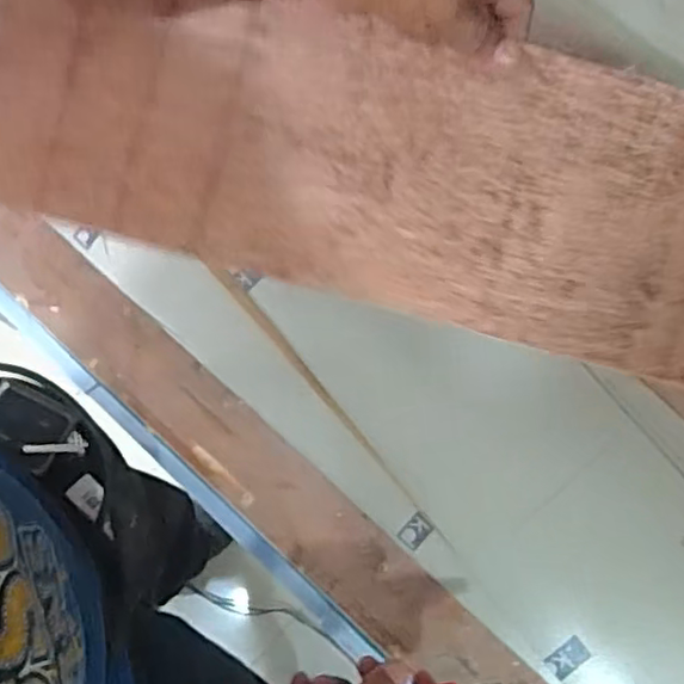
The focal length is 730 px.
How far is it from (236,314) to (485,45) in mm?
301

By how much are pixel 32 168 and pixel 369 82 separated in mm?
200

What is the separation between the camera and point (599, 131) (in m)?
0.42

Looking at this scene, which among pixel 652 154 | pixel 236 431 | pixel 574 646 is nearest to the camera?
pixel 652 154

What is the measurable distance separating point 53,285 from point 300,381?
23.8cm

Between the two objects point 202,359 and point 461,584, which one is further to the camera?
point 202,359

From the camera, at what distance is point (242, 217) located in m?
0.43

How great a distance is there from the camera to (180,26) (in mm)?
435

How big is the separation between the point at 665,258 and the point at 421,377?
222 millimetres

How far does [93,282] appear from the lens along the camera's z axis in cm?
66.3

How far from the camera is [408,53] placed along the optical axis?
0.43 meters

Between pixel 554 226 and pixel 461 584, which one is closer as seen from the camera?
pixel 554 226

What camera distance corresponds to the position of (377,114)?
42.9cm

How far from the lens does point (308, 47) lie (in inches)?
17.07

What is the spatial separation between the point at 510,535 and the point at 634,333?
0.691 feet

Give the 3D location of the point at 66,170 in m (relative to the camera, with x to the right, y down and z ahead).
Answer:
(-0.158, -0.099, 0.437)

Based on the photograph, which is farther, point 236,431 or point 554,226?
point 236,431

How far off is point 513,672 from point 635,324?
11.75 inches

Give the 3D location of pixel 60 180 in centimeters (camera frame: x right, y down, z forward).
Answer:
(-16.2, -9.2, 43.7)

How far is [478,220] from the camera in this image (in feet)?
1.40

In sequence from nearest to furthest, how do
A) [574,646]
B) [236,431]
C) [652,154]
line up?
[652,154] → [574,646] → [236,431]

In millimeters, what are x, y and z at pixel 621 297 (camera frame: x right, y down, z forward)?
(165, -26, 422)

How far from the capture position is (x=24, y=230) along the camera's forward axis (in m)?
0.68
